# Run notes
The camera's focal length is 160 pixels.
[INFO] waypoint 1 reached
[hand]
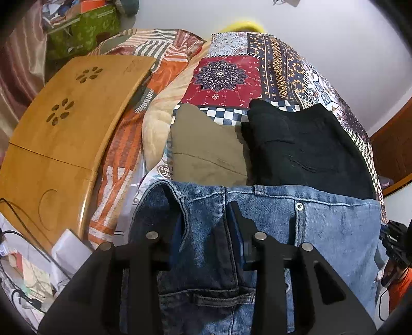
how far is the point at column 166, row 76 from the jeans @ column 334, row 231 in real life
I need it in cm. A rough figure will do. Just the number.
54
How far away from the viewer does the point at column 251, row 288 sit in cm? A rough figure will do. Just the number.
9
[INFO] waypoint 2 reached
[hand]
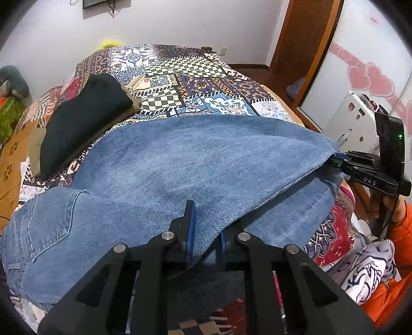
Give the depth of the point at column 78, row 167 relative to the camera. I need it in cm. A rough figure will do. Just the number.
23
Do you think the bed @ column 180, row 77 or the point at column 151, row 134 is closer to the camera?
point at column 151, row 134
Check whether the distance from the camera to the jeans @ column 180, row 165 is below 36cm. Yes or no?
Yes.
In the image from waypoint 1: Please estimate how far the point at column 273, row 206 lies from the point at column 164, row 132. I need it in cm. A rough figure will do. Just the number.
19
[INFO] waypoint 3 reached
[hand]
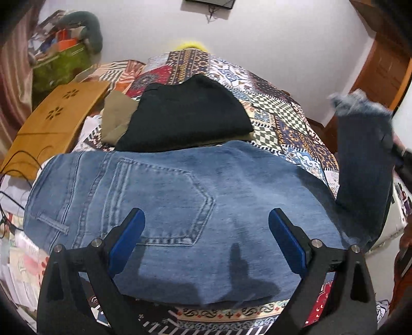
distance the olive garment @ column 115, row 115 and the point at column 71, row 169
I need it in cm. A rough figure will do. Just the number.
17
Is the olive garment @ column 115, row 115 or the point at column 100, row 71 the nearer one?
olive garment @ column 115, row 115
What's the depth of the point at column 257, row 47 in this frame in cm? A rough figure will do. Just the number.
114
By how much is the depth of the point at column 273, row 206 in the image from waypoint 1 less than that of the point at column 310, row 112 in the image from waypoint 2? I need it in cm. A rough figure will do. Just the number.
106
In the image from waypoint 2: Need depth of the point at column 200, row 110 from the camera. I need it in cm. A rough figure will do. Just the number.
31
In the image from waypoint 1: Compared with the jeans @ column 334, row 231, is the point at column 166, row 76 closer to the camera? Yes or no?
No.
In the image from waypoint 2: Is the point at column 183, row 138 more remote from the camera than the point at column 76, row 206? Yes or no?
Yes.
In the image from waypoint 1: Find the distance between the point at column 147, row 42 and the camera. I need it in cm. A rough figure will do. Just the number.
43
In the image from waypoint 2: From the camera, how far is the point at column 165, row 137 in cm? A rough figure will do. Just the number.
21
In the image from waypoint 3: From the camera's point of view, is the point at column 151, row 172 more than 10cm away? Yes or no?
Yes.
